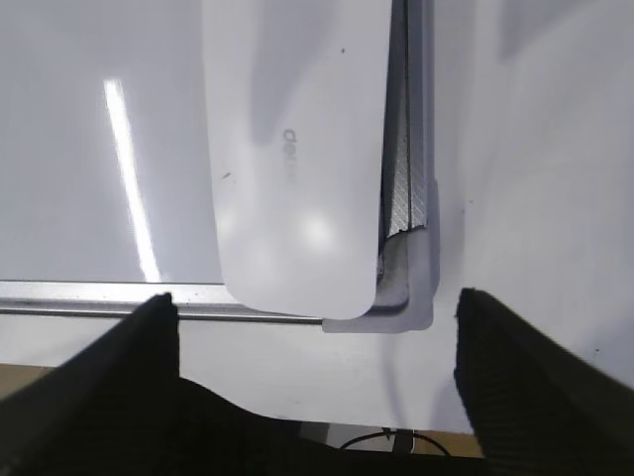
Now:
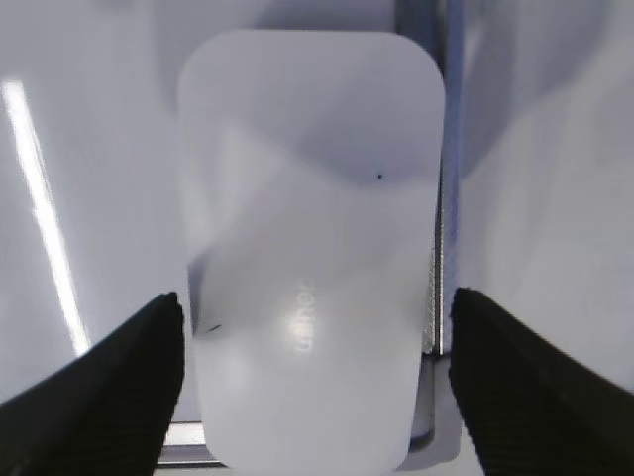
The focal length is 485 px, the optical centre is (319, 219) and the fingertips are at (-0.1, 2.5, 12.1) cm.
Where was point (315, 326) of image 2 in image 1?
[296, 171]
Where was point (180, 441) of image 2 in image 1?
[215, 299]
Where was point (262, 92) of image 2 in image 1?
out of view
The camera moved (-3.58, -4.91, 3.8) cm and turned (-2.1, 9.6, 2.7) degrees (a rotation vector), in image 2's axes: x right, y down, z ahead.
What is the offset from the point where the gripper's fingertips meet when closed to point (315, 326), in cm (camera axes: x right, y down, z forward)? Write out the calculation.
Same point in image 1: (296, 171)
Lens distortion: small
Without the rotation = (296, 171) rotated by (2.1, -9.6, -2.7) degrees = (210, 155)
Parallax in y = 155 - 326 = -171 px
Pixels from centre = 155 - 219 = -64 px
Depth = (focal length * move down - pixels from centre * move ahead) / parallax = (485 * (-4.91) - (-64) * 3.8) / (-171) = (-2381.35 - (-243.2)) / (-171) = -2138.15 / (-171) = 12.5 cm
Right of the camera = (x - centre x) * depth / focal length = (315 - 319) * 12.5 / 485 = -0.1 cm
Down from the camera = (y - centre y) * depth / focal length = (326 - 219) * 12.5 / 485 = 2.8 cm
From the fingertips = (right, down, depth) - fingertips = (-0.1, 2.8, 12.5) - (-0.1, 2.5, 12.1) = (0.0, 0.3, 0.4) cm
If I closed now, would that point be between the fingertips? yes
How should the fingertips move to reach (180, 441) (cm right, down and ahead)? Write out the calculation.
Same point in image 1: (215, 299)
Lens distortion: small
Without the rotation = (215, 299) rotated by (2.1, -9.6, -2.7) degrees = (131, 291)
Parallax in y = 291 - 441 = -150 px
Pixels from centre = 291 - 219 = 72 px
Depth = (focal length * move down - pixels from centre * move ahead) / parallax = (485 * (-4.91) - 72 * 3.8) / (-150) = (-2381.35 - 273.6) / (-150) = -2654.95 / (-150) = 17.7 cm
Right of the camera = (x - centre x) * depth / focal length = (180 - 319) * 17.7 / 485 = -5.1 cm
Down from the camera = (y - centre y) * depth / focal length = (441 - 219) * 17.7 / 485 = 8.1 cm
From the fingertips = (right, down, depth) - fingertips = (-5.1, 8.1, 17.7) - (-0.1, 2.5, 12.1) = (-5.0, 5.6, 5.6) cm
If I closed now, would that point be between the fingertips? no
